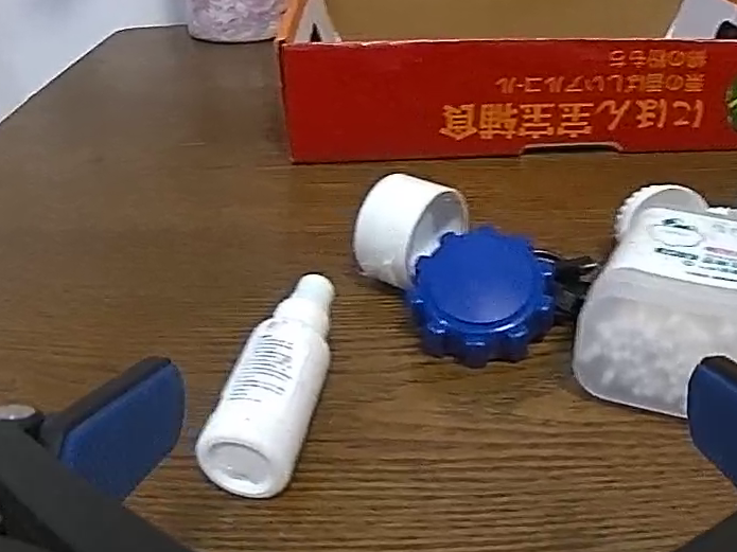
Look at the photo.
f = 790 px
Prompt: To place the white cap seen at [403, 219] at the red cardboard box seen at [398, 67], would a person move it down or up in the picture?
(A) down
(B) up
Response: (B) up

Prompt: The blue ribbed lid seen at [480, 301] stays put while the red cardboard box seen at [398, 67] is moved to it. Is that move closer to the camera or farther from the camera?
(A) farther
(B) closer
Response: (B) closer

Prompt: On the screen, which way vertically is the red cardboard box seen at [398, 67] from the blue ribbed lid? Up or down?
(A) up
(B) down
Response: (A) up

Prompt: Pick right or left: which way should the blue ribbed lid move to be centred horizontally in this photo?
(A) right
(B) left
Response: (B) left

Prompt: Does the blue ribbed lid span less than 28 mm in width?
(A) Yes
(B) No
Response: (B) No

